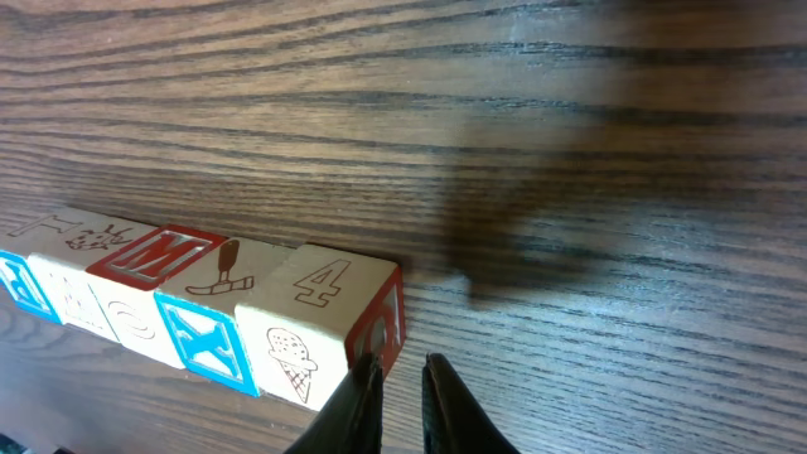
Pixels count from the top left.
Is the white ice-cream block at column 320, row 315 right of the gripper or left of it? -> left
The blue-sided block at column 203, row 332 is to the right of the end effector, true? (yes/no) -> no
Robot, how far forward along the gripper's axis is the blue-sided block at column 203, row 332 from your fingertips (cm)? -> 1.3 cm
